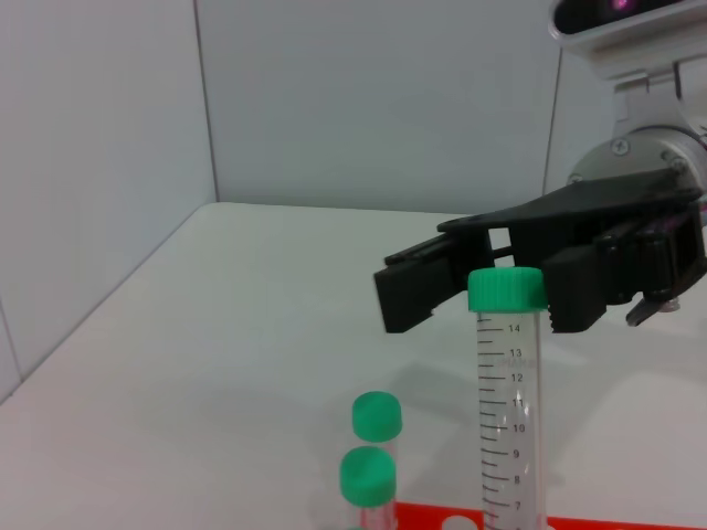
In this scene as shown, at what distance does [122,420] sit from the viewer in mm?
453

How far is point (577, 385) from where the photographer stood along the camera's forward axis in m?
0.482

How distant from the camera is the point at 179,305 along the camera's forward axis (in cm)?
58.6

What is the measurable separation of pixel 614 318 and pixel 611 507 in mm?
215

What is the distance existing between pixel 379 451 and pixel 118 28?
0.465 metres

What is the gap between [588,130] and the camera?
0.723 m

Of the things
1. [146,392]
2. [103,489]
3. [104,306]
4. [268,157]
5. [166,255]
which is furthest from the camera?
[268,157]

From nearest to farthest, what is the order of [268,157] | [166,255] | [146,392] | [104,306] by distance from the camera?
[146,392] < [104,306] < [166,255] < [268,157]

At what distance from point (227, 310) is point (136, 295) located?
0.291 ft

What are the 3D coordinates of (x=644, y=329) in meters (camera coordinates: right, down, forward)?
(0.240, 0.050, 0.547)

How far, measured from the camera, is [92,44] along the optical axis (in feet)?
1.762

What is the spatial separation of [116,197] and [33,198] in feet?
0.377

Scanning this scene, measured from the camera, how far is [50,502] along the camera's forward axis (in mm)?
389

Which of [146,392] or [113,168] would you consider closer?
[146,392]

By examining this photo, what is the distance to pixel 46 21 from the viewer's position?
0.479 meters

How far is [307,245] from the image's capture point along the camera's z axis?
69.1 cm

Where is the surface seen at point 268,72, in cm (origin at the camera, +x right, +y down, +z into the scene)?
(-8.5, -21.6, 74.3)

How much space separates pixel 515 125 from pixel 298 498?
0.494 metres

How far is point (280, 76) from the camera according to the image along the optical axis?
744 millimetres

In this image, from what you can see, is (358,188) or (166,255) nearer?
(166,255)

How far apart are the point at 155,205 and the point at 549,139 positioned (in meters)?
0.423

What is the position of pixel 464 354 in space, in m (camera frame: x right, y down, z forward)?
(0.091, 0.067, 0.517)

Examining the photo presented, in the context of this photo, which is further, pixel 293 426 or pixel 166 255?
pixel 166 255
